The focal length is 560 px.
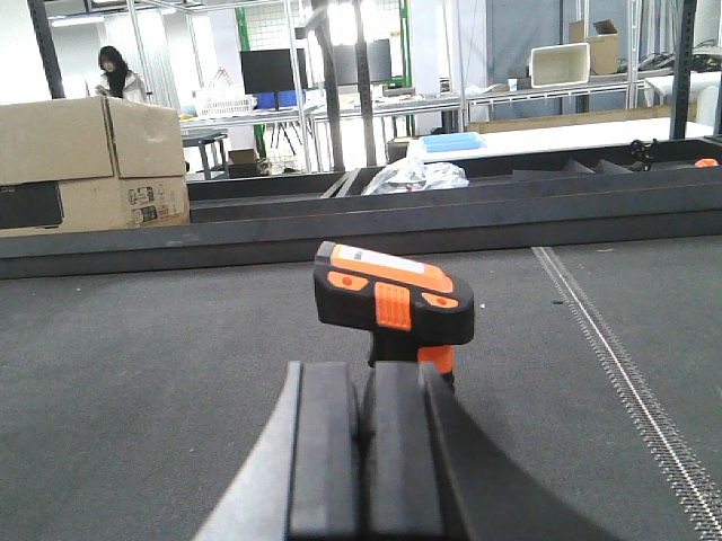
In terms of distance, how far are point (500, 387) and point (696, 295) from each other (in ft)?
0.986

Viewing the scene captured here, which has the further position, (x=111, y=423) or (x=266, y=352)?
(x=266, y=352)

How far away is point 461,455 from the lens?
85 millimetres

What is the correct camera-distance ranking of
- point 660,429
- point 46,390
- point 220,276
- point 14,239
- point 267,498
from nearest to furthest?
point 267,498, point 660,429, point 46,390, point 220,276, point 14,239

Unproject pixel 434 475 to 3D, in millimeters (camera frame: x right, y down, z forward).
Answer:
(11, 33, 84)

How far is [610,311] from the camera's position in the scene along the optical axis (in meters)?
0.636

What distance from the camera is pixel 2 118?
0.945 m

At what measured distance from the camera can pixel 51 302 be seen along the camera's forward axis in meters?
0.870

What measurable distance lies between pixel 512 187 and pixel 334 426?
106.2 centimetres

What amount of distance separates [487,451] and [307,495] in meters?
0.028

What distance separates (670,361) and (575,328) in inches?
3.95

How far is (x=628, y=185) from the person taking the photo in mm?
1059

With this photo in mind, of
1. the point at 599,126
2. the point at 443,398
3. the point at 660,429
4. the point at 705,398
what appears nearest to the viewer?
the point at 443,398

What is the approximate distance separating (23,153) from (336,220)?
0.551 meters

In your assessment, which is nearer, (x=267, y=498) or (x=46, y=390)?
(x=267, y=498)

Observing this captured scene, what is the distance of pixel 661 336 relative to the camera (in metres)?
0.574

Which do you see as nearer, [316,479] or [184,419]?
[316,479]

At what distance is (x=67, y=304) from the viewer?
2.814 feet

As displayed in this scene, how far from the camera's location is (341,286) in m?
0.327

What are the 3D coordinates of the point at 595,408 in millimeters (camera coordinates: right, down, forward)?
(199, 130, 476)

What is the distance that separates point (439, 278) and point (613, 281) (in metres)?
0.456

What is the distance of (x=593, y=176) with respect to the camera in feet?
3.563

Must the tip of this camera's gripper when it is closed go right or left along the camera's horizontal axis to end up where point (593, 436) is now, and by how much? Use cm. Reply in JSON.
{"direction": "right", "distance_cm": 18.4}

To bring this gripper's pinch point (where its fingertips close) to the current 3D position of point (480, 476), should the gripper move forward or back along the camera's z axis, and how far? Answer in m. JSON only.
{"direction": "back", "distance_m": 0.040}

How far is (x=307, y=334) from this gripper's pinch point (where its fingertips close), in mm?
557

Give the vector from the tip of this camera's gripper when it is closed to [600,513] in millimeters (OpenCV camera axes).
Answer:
(158, 141, 250)

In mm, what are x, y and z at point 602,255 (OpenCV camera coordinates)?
(347, 0, 800)
